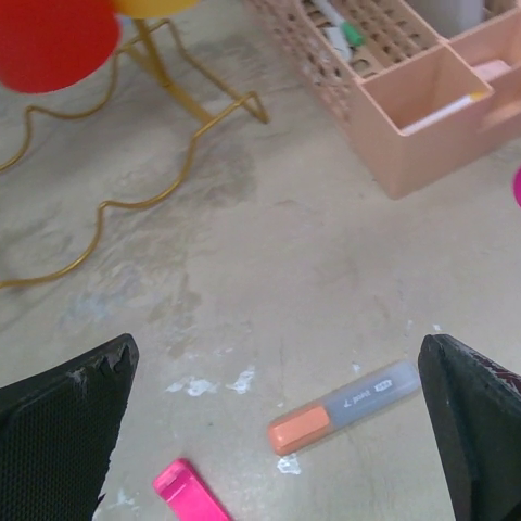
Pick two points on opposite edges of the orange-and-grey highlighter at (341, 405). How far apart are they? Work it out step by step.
True span ~ 2.4 cm
Endpoints: (335, 391), (350, 422)
Span in pixels = sqrt((350 - 335)**2 + (422 - 391)**2) = 34 px
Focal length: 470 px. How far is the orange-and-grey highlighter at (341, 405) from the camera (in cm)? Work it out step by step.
Distance from the camera = focal length * true span / span in pixels = 470 * 2.4 / 34 = 33.2 cm
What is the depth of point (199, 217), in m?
0.429
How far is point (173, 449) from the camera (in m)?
0.345
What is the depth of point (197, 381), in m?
0.365
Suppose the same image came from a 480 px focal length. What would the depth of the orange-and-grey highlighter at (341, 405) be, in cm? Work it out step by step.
Distance from the camera = focal length * true span / span in pixels = 480 * 2.4 / 34 = 33.9 cm
